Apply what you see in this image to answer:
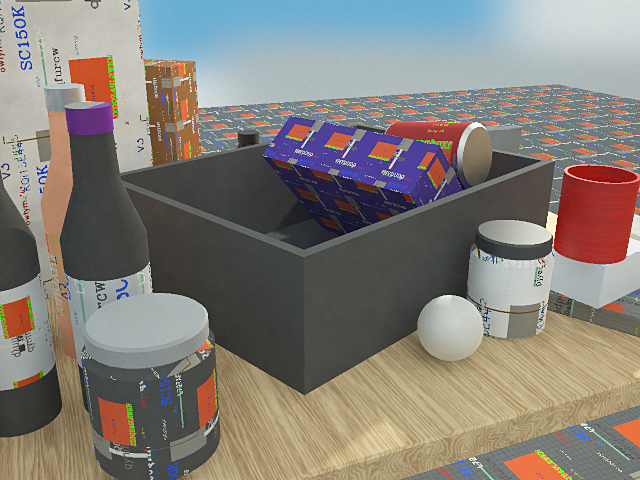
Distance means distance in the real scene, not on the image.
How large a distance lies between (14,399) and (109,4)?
15.52 inches

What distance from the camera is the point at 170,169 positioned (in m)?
0.730

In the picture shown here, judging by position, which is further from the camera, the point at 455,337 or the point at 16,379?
the point at 455,337

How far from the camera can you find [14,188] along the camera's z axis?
0.634m

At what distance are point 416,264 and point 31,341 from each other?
0.323 meters

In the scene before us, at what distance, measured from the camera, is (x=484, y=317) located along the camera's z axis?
61.0 cm

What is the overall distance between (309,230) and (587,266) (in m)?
0.365

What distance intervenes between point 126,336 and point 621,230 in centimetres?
44.6

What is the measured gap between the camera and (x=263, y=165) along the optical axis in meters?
0.827

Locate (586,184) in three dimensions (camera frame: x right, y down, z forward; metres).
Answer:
(0.240, -0.050, 0.597)

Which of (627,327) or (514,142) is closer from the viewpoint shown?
(627,327)

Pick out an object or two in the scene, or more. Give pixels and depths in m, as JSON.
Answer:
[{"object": "ball", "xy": [450, 328], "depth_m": 0.550}]

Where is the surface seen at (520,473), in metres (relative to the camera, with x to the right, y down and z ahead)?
(0.401, 0.468, 1.328)

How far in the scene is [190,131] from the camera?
807mm

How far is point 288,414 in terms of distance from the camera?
0.508 meters

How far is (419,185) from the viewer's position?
2.096ft

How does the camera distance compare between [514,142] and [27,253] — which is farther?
[514,142]

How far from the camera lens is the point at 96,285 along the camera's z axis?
1.508 feet
